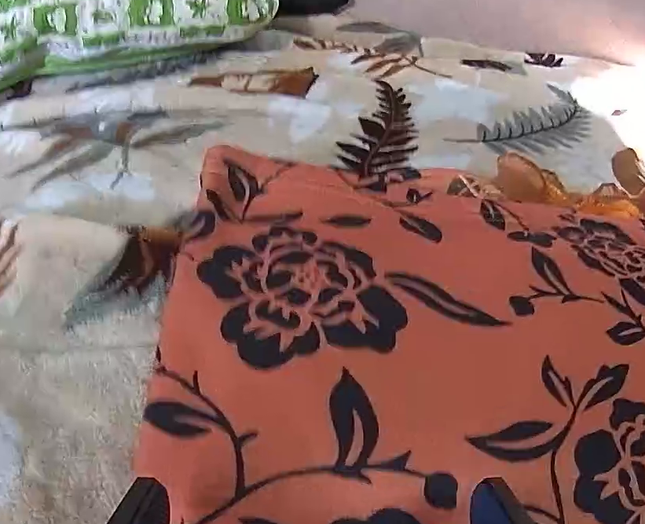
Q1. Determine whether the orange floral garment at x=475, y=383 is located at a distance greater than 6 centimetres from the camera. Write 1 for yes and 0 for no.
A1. 1

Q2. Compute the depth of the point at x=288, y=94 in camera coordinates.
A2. 40.3 centimetres

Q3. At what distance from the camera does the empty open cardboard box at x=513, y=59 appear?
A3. I can't spot any empty open cardboard box.

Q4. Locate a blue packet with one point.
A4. I'd need a view that shows the blue packet, and this one doesn't.

